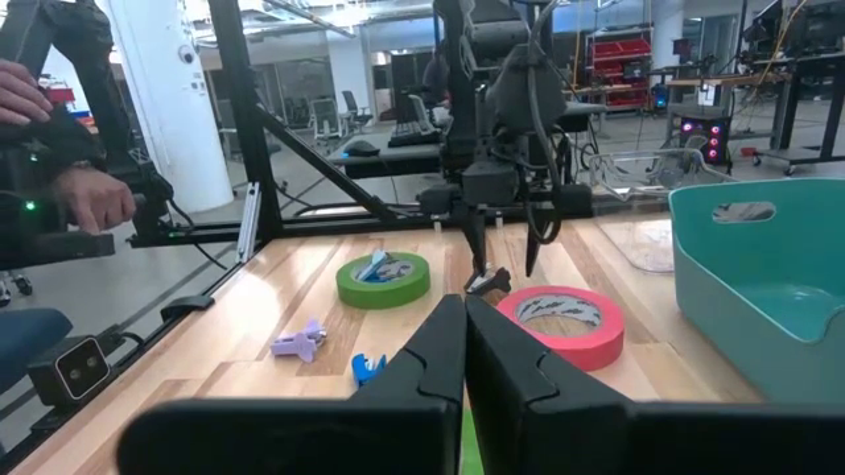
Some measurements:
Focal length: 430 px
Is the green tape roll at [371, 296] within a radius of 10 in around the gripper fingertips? no
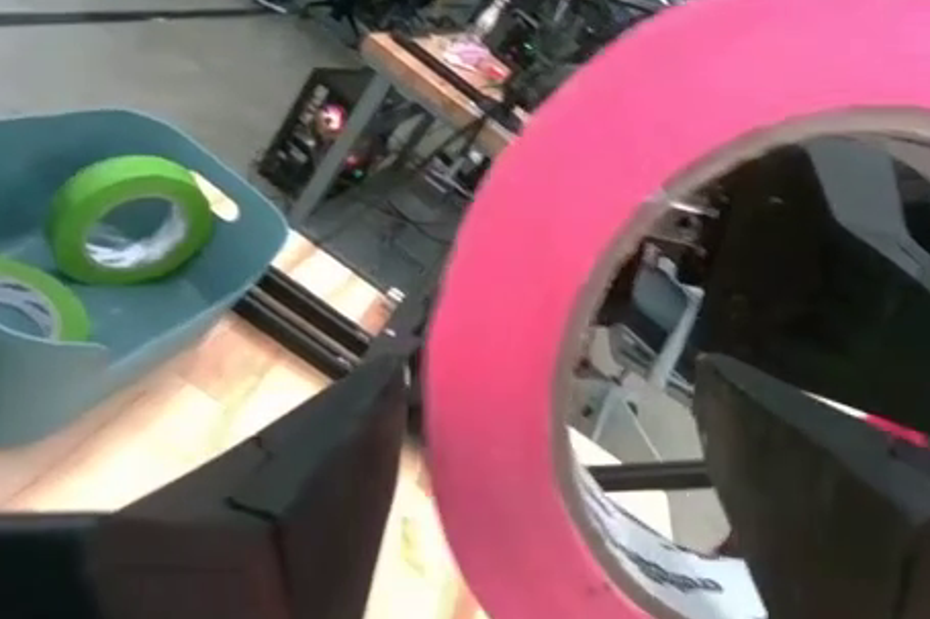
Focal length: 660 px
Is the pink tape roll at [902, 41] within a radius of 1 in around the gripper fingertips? no
